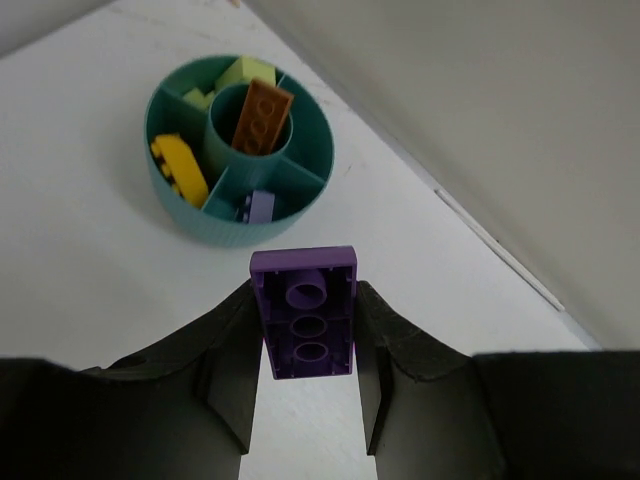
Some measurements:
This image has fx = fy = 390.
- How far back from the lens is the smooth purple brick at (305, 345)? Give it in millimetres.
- 152mm
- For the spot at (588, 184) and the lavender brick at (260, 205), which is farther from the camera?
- the spot at (588, 184)
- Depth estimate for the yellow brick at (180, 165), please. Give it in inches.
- 11.4in
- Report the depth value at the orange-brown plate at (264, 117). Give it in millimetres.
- 296mm
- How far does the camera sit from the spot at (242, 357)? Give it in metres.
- 0.105m
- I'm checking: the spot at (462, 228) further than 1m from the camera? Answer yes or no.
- no
